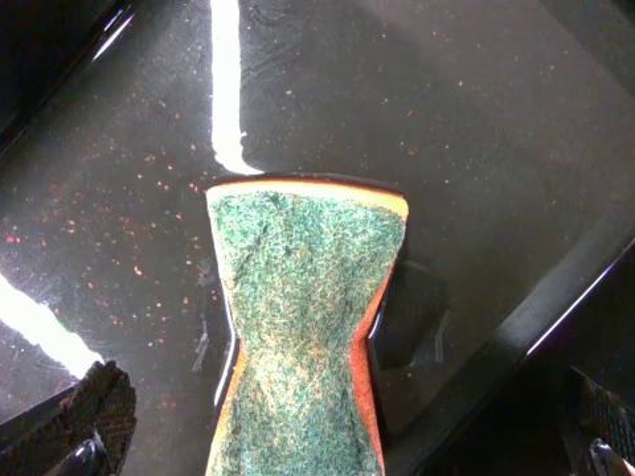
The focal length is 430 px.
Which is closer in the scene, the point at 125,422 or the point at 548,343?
the point at 125,422

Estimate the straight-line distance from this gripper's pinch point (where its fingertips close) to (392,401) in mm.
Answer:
59

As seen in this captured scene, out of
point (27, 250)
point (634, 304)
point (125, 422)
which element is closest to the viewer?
point (125, 422)

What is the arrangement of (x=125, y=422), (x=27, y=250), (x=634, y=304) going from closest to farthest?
(x=125, y=422)
(x=634, y=304)
(x=27, y=250)

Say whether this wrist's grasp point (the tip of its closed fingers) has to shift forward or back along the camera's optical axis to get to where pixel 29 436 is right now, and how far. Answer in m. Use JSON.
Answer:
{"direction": "back", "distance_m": 0.026}

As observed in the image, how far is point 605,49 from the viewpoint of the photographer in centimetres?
13.4

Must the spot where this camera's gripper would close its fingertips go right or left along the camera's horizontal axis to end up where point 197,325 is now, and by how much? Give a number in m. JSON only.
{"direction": "left", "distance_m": 0.045}

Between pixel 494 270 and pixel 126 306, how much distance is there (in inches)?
4.82

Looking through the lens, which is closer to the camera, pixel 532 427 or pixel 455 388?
pixel 532 427

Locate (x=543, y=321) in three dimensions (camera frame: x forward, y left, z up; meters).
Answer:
(0.142, -0.078, -0.029)

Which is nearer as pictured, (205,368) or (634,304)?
(634,304)

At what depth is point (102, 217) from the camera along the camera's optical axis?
14.1cm

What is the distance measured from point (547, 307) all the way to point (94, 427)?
135 mm

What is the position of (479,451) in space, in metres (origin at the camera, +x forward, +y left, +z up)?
(0.133, -0.052, -0.068)

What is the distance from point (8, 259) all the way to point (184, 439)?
82 millimetres

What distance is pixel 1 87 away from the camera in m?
0.12

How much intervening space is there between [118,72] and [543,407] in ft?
0.55

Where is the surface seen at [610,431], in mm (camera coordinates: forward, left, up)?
(73, -53, -35)

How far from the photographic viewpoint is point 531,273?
5.54 inches

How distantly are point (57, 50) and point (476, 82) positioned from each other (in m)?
0.13

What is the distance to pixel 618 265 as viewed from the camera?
0.14 metres

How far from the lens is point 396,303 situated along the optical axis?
0.14 meters

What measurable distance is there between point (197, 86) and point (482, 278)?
0.11 metres

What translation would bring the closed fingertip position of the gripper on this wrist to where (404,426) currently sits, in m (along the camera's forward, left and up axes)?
(0.051, -0.025, -0.031)

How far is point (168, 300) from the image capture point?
144mm

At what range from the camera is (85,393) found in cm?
8.3

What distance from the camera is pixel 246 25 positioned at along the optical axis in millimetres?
136
